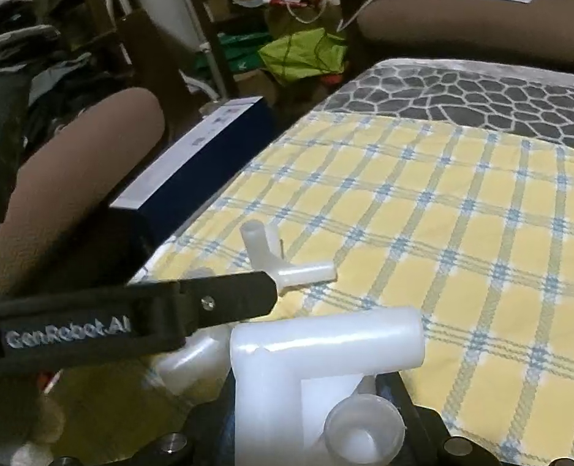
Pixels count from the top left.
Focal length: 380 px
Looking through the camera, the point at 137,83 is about 72 cm away.
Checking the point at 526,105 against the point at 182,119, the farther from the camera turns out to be the point at 182,119.
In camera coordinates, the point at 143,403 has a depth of 17 cm.
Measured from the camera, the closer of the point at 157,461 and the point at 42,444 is the point at 157,461.
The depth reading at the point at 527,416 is 11 cm.
